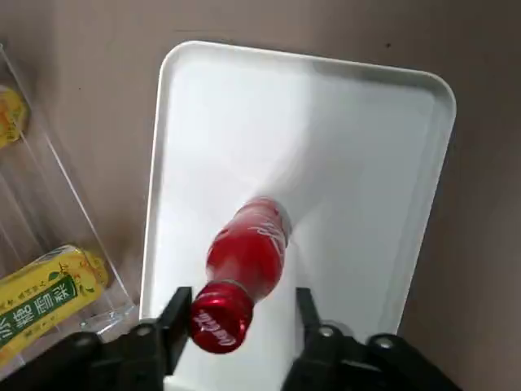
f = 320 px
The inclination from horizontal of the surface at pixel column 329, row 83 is 0°.
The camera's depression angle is 78°.
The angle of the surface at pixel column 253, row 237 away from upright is 13°.
